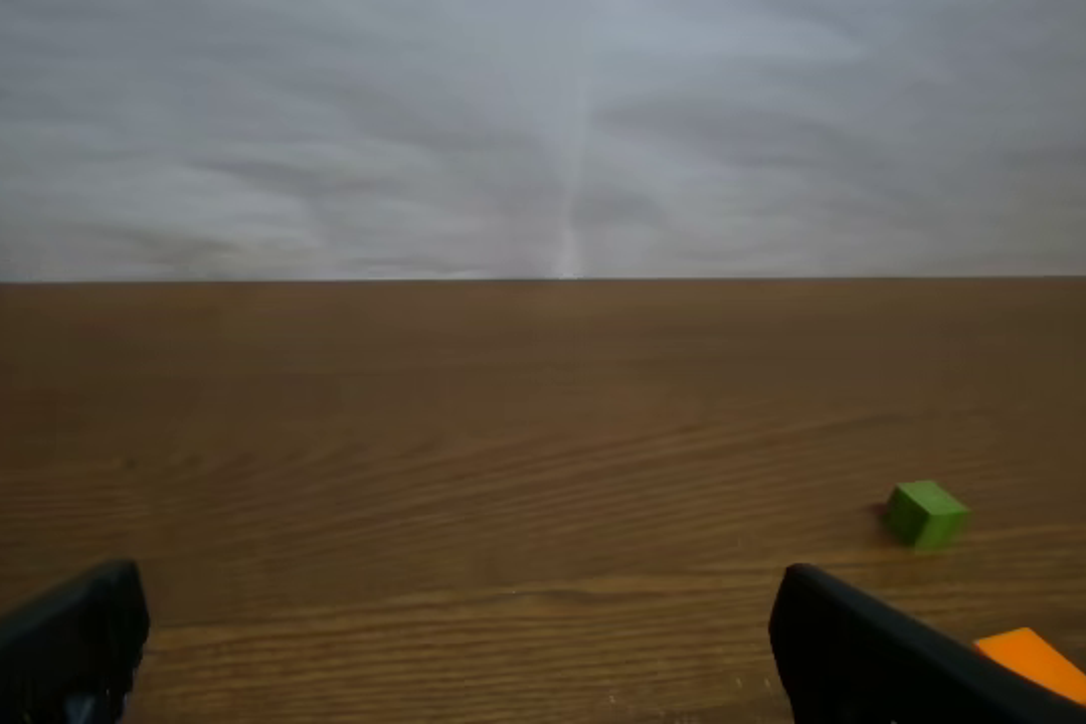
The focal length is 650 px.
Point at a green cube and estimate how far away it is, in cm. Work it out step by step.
Location: (928, 513)
Edge pixels: (903, 539), (942, 491)
Apparent span = √((942 - 903)² + (539 - 491)²) = 62 px
Physical span ≈ 3.6 cm
Distance from the camera = focal length × physical span / apparent span = 650 × 3.6 / 62 = 37.7 cm
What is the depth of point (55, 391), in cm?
44.6
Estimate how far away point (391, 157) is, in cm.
60.1
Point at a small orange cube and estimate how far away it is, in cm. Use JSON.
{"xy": [1030, 654], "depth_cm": 30.4}
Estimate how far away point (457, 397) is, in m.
0.47
